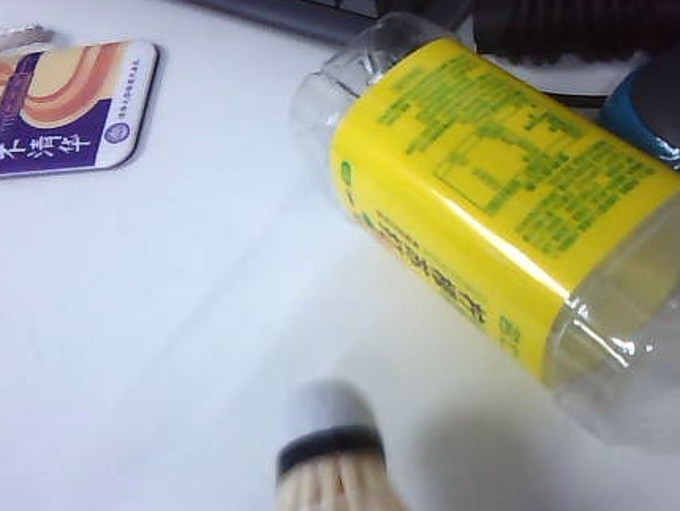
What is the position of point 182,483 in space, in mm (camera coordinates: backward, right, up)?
(-218, -47, -69)

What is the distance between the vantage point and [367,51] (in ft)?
0.697

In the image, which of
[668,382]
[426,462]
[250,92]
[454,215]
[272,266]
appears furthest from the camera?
[250,92]

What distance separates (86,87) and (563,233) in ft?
0.755

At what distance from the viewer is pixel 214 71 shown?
1.017ft

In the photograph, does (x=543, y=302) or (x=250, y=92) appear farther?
(x=250, y=92)

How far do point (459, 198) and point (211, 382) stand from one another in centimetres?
10.5

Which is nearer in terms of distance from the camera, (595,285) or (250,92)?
(595,285)

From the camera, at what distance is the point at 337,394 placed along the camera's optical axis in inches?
8.66

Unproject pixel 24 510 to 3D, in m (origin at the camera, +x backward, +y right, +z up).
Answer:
(-0.226, -0.097, -0.079)

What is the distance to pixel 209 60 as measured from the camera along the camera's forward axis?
314 mm

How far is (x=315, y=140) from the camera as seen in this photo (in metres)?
0.216

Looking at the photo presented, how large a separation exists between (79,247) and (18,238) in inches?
1.14

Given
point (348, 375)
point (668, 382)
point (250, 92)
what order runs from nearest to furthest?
point (668, 382)
point (348, 375)
point (250, 92)

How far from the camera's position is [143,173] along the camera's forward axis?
28.9 centimetres

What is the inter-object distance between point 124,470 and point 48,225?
4.32 inches

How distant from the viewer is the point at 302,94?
21.8cm

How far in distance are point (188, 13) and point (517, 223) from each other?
0.221 m

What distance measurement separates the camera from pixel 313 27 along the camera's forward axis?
278 millimetres

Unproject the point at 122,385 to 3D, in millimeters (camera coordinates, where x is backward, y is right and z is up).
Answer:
(-241, -72, -43)

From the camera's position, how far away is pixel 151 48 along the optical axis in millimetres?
323

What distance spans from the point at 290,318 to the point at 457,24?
0.135 m

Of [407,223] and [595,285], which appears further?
[407,223]
